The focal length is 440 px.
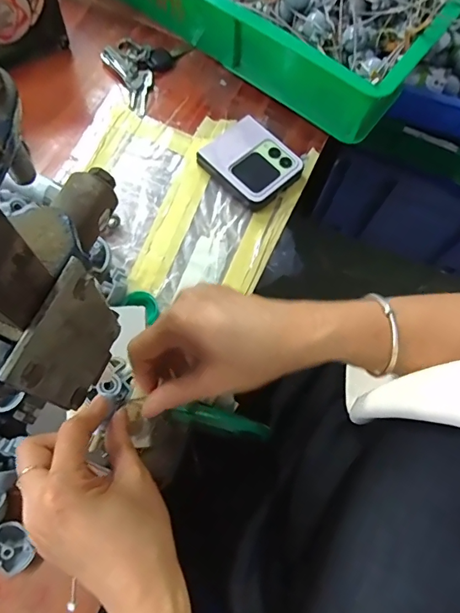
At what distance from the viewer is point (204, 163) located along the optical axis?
45.4 centimetres

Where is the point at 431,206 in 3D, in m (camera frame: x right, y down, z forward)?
(0.472, -0.234, 1.028)

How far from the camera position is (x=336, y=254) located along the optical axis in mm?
1225

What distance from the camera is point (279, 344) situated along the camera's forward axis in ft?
0.880

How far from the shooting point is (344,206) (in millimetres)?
1134

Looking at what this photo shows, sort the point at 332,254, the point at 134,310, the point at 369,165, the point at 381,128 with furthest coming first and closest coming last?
the point at 332,254, the point at 369,165, the point at 381,128, the point at 134,310

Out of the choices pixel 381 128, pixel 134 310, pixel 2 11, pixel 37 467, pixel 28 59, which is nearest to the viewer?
pixel 37 467

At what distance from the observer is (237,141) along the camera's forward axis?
0.459m

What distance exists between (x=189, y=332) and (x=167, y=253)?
174 millimetres

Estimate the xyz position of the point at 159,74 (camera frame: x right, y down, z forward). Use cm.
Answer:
(-8.3, -27.2, 51.3)

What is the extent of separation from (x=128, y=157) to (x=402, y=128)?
1.774ft

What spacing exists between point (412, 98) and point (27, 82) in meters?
0.591

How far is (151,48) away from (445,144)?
541 millimetres

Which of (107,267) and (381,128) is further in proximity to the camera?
(381,128)

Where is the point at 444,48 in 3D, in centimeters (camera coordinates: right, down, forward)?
(39.5, -47.6, 80.7)

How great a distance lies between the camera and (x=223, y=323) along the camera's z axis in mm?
270

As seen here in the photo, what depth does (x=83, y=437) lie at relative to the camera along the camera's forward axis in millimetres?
265

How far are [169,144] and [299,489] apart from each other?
0.380 m

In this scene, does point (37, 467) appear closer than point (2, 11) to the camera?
Yes

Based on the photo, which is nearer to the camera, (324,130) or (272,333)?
(272,333)

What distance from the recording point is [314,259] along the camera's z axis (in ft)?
4.009

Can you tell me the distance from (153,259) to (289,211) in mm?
149

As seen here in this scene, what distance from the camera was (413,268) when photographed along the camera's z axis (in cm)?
122.1
